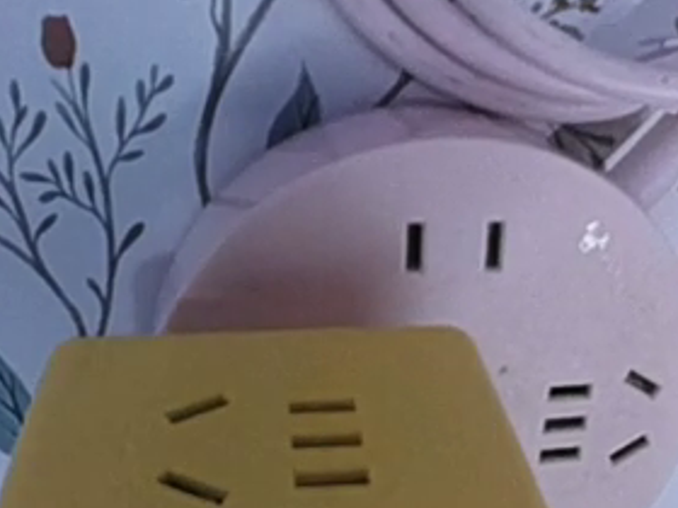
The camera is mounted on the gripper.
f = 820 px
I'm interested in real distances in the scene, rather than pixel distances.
Estimate the distance that separates pixel <536, 347> and pixel <173, 114>. Roughly is fine.
74mm.
the depth at pixel <93, 359>? Roughly is fine.
101mm.
What is the depth value of pixel <320, 264>? Roughly is fine.
123mm.
